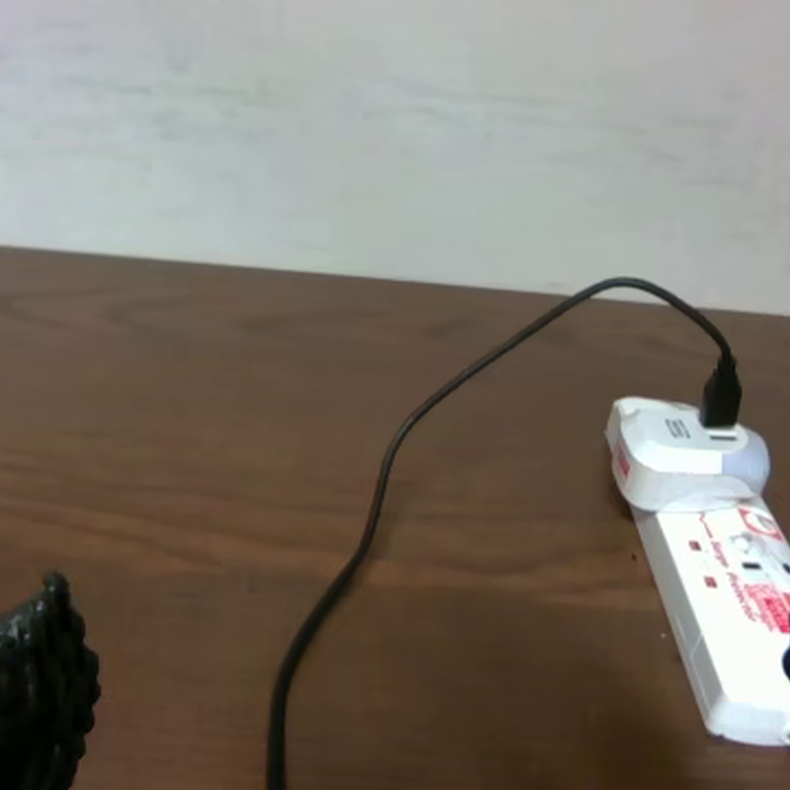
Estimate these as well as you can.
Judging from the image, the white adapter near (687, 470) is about 150 mm long.
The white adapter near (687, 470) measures 59 mm across.
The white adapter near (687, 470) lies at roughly 324 mm from the camera.
